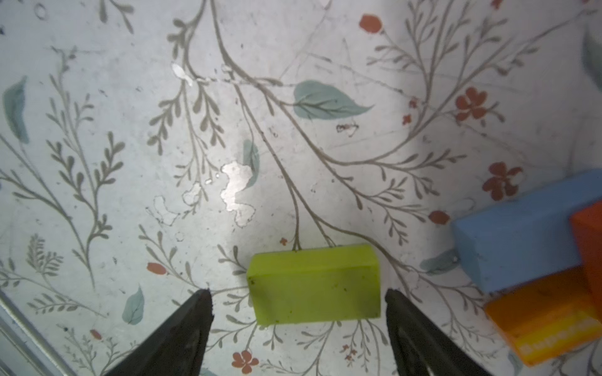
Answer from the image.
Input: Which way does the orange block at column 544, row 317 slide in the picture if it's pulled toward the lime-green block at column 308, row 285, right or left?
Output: left
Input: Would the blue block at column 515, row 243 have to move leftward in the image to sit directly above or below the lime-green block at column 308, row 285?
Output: yes
